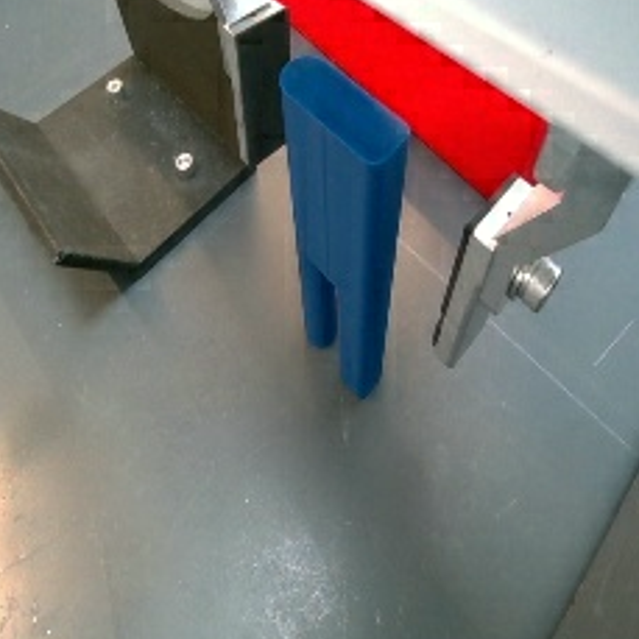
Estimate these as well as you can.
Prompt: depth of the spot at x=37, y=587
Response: Approx. 16.3 centimetres.

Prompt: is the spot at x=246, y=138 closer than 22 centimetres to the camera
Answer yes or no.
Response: Yes.

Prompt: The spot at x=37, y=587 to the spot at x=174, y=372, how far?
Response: Approx. 7.8 centimetres.

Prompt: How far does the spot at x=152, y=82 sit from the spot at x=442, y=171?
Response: Approx. 18.4 centimetres.

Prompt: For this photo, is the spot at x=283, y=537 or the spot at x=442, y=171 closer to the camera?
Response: The spot at x=283, y=537.

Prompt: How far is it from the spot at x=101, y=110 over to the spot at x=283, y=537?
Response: Approx. 22.2 centimetres.

